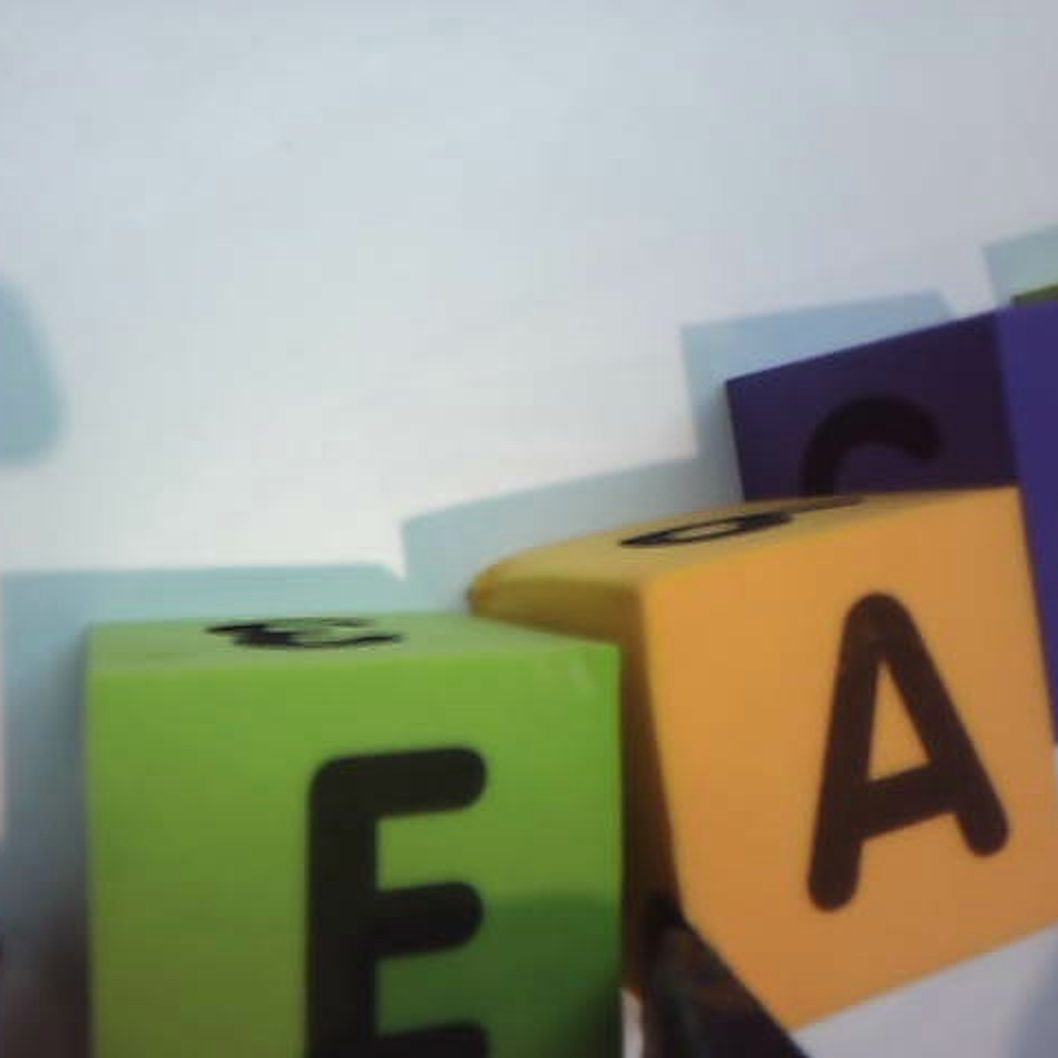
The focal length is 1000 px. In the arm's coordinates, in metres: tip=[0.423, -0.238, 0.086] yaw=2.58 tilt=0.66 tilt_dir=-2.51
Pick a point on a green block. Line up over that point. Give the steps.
Green block: pixel (355, 832)
Where the gripper would land: (313, 932)
Gap right in the image ~ 0.003 m
Gap up in the image ~ 0.011 m
Image right, in the arm's axes = (cos(yaw), sin(yaw)) = (cos(2.58), sin(2.58)) = (-0.846, 0.533)
Image up, in the arm's axes = (-sin(yaw), cos(yaw)) = (-0.533, -0.846)
Move = gap right * image right + gap up * image up = 0.003 * (-0.846, 0.533) + 0.011 * (-0.533, -0.846) = (-0.008, -0.008) m
New position = tip + move = (0.423, -0.238) + (-0.008, -0.008) = (0.415, -0.246) m
Length of the move = sqrt((-0.008)**2 + (-0.008)**2) = 0.011 m
Lined up before moving (within 0.02 m)? 0.011 < 0.02, so yes
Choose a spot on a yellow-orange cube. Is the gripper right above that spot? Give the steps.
Yellow-orange cube: pixel (840, 772)
Where the gripper would land: (313, 932)
Gap right in the image ~ 0.054 m
Gap up in the image ~ 0.015 m
Image right, in the arm's axes = (cos(yaw), sin(yaw)) = (cos(2.58), sin(2.58)) = (-0.846, 0.533)
Image up, in the arm's axes = (-sin(yaw), cos(yaw)) = (-0.533, -0.846)
Move = gap right * image right + gap up * image up = 0.054 * (-0.846, 0.533) + 0.015 * (-0.533, -0.846) = (-0.054, 0.016) m
New position = tip + move = (0.423, -0.238) + (-0.054, 0.016) = (0.369, -0.222) m
Length of the move = sqrt((-0.054)**2 + 0.016**2) = 0.056 m
Lined up (within 0.02 m)? 0.056 >= 0.02, so no
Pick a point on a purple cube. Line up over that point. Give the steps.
Purple cube: pixel (981, 397)
Where the gripper would land: (313, 932)
Gap right in the image ~ 0.074 m
Gap up in the image ~ 0.057 m
Image right, in the arm's axes = (cos(yaw), sin(yaw)) = (cos(2.58), sin(2.58)) = (-0.846, 0.533)
Image up, in the arm's axes = (-sin(yaw), cos(yaw)) = (-0.533, -0.846)
Move = gap right * image right + gap up * image up = 0.074 * (-0.846, 0.533) + 0.057 * (-0.533, -0.846) = (-0.093, -0.009) m
New position = tip + move = (0.423, -0.238) + (-0.093, -0.009) = (0.330, -0.247) m
Length of the move = sqrt((-0.093)**2 + (-0.009)**2) = 0.093 m
Lined up before moving (within 0.02 m)? 0.093 >= 0.02, so no
